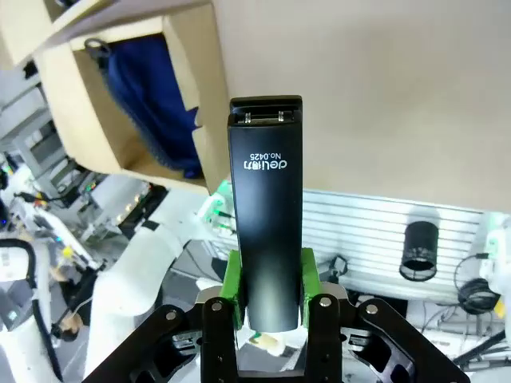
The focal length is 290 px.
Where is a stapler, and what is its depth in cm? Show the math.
Location: (265, 200)
Opposite edges: (235, 214), (302, 214)
Size in pixels = 302 - 235 = 67 px
Actual size ≈ 2.7 cm
Depth = focal length * actual size / size in pixels = 290 * 2.7 / 67 = 11.7 cm
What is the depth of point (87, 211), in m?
2.058
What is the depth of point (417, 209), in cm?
52.7
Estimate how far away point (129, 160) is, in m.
0.464
